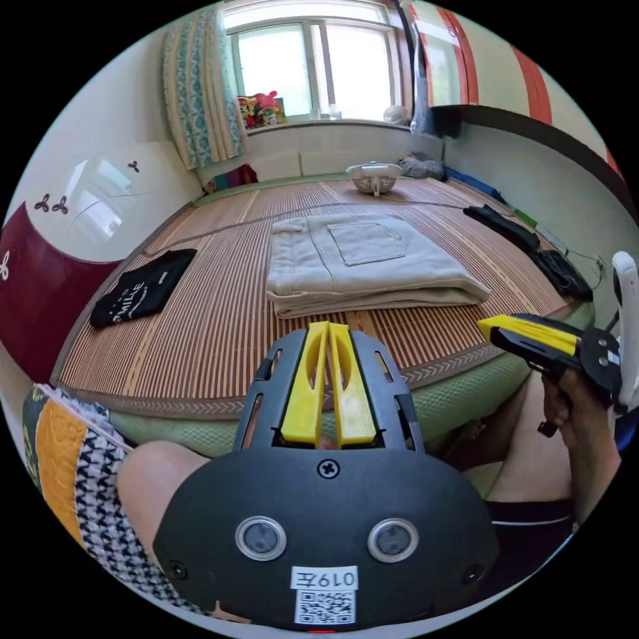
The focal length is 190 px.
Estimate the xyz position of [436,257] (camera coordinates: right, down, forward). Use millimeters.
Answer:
(295, -173, 417)

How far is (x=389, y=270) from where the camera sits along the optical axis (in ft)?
1.287

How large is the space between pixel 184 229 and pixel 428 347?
1459mm

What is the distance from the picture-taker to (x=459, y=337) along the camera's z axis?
357mm

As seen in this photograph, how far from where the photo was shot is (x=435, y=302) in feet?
1.326

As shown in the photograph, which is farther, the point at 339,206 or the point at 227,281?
the point at 339,206

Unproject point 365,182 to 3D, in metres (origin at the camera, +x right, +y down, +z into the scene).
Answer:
(0.281, -0.941, 1.013)

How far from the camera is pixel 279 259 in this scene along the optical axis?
40.2 cm

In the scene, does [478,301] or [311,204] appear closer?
[478,301]

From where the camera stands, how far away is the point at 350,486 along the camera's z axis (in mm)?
42

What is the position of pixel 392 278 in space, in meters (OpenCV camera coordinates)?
(0.148, -0.099, 0.379)

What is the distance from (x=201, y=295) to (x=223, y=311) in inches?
4.90

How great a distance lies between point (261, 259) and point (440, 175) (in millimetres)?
2276

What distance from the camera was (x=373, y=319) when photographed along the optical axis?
0.405 m

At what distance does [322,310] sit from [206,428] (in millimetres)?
335

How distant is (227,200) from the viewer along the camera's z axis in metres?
1.270

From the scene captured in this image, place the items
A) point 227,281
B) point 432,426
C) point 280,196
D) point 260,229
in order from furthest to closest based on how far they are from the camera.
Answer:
point 280,196, point 260,229, point 227,281, point 432,426

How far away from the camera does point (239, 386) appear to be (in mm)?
320

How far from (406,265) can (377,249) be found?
8.1cm

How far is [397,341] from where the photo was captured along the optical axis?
0.368 meters

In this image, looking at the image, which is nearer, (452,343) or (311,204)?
(452,343)

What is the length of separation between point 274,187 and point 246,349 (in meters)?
1.624

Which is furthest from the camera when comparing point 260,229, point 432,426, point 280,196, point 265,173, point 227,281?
point 265,173
